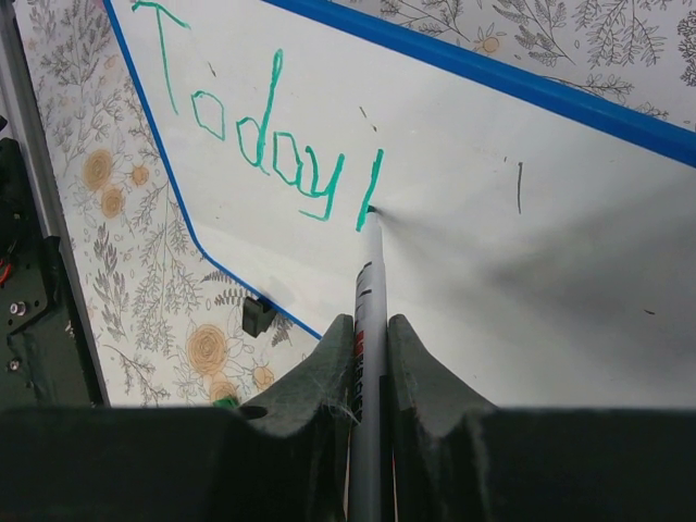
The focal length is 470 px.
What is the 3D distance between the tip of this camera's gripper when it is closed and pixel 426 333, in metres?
0.09

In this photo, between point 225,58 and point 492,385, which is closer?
point 225,58

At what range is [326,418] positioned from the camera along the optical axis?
0.238 feet

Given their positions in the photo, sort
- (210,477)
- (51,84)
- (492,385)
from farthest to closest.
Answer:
1. (51,84)
2. (492,385)
3. (210,477)

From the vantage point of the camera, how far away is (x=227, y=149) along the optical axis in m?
0.24

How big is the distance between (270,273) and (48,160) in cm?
35.9

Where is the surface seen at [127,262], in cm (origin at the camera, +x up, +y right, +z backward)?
(-0.2, -19.4, -42.6)

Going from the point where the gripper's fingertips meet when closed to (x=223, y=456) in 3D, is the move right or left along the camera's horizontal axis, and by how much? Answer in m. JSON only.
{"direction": "left", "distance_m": 0.017}

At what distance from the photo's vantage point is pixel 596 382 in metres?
0.17

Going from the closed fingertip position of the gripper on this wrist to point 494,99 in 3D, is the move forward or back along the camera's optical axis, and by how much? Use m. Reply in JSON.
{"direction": "back", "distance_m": 0.021}

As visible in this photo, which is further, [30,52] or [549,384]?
[30,52]

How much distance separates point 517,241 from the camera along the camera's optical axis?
0.511 feet

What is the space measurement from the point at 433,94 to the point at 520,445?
0.12 metres

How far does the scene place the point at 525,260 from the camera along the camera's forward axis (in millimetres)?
159

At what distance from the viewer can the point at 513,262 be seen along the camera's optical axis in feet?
0.53

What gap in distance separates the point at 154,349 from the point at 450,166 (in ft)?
1.09

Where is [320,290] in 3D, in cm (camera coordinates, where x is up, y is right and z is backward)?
(-1.7, -1.5, -27.3)

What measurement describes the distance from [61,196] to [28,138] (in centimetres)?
8.9

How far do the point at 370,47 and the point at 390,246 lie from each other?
8.3 cm

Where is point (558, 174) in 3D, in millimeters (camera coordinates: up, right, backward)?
(24, 60, -130)

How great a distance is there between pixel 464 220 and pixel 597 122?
60 mm

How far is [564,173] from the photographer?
12.9 centimetres

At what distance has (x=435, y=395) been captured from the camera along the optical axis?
8.4cm

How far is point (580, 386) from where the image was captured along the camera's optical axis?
0.18m

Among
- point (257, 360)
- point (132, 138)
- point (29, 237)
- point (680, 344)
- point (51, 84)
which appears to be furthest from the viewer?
point (51, 84)

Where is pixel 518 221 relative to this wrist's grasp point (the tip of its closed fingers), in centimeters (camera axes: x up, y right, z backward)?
(3.3, 4.8, -0.2)

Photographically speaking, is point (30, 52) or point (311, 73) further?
point (30, 52)
